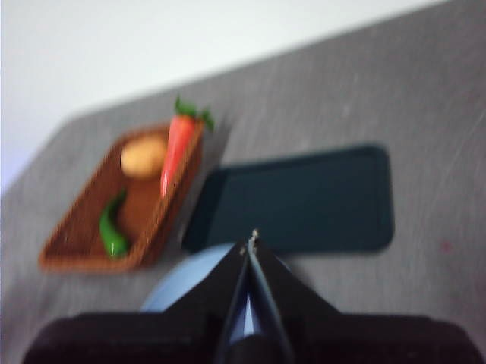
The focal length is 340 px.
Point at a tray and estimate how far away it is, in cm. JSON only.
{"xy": [304, 199], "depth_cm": 43.1}
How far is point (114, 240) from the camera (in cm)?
47.9
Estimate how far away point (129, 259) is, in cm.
39.9
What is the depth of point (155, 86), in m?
0.863
